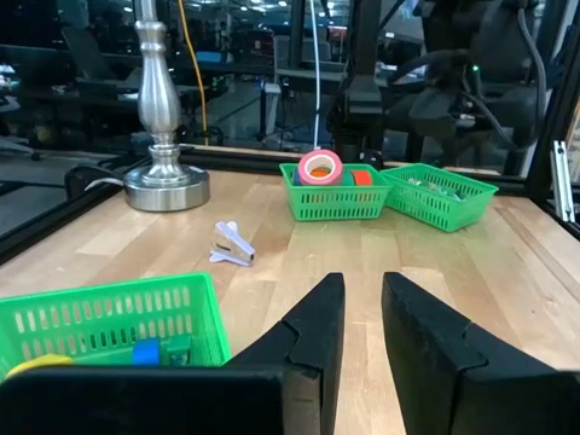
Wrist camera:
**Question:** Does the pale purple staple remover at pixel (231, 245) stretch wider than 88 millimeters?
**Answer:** no

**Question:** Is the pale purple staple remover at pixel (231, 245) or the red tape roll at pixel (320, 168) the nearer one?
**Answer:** the pale purple staple remover

